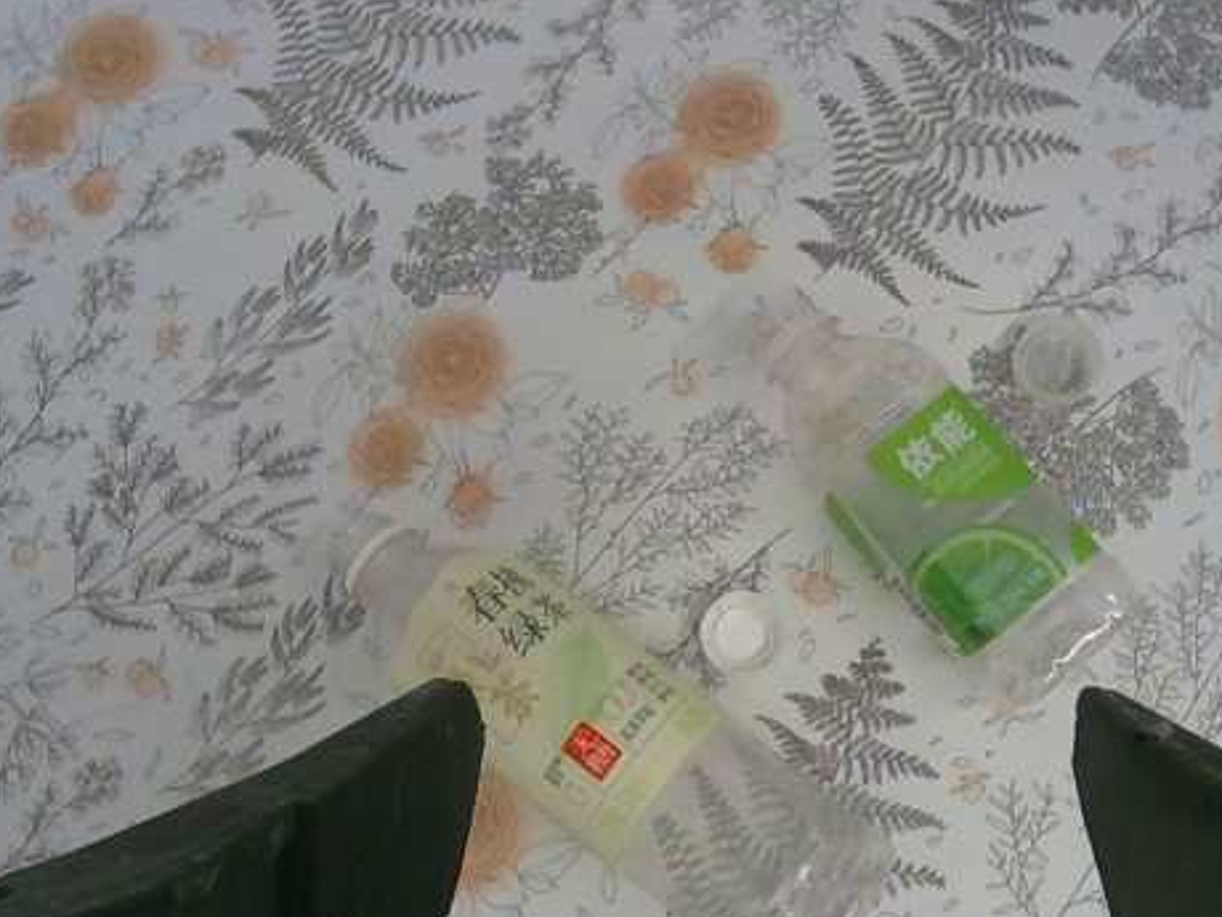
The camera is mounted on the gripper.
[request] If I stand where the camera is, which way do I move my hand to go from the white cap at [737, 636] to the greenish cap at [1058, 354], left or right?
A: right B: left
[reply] A
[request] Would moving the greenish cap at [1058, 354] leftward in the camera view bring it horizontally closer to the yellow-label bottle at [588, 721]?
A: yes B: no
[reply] A
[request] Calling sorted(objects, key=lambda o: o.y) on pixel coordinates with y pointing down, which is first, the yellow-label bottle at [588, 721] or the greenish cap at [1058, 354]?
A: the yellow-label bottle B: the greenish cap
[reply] B
